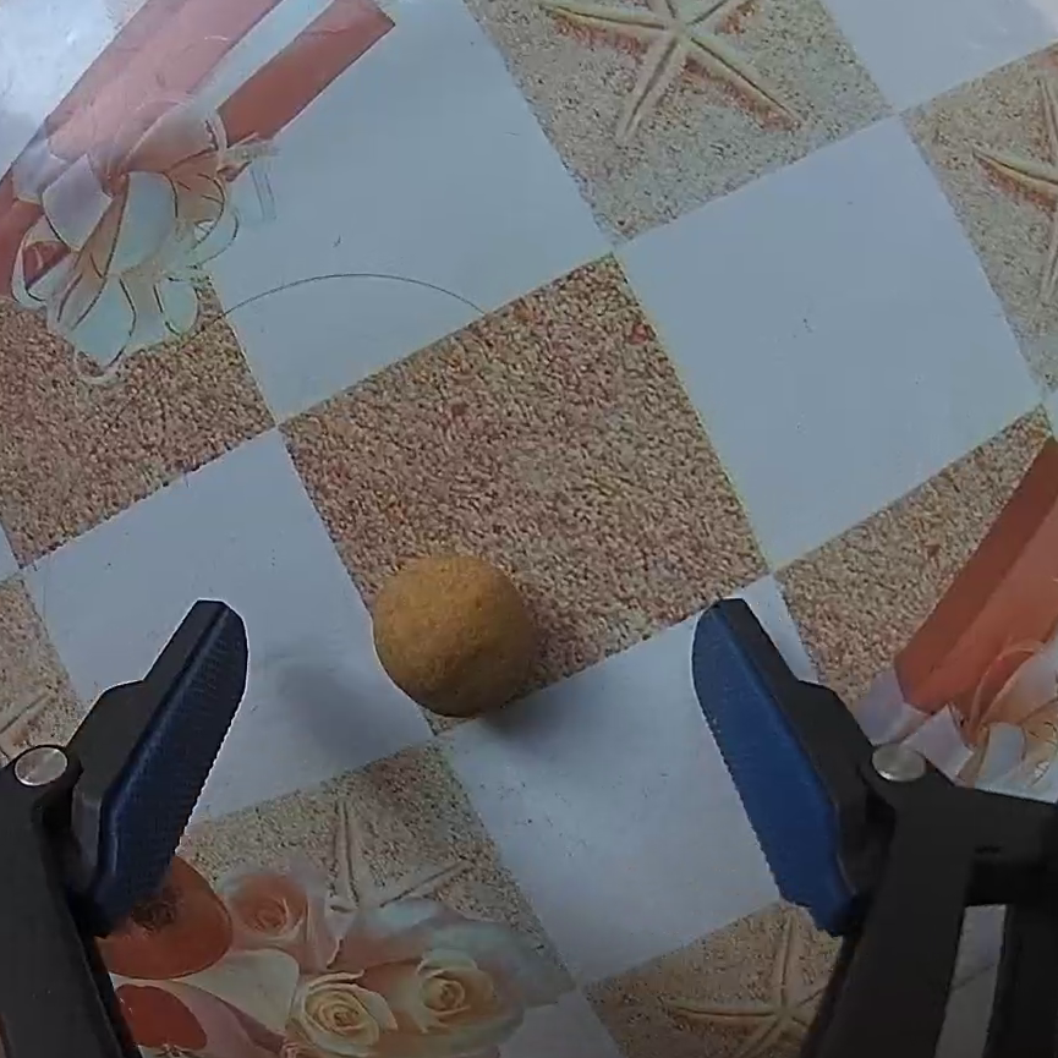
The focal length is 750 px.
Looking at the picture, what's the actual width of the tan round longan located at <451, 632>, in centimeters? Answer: 2.5 cm wide.
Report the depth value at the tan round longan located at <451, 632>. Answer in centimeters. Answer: That's 11.0 cm.
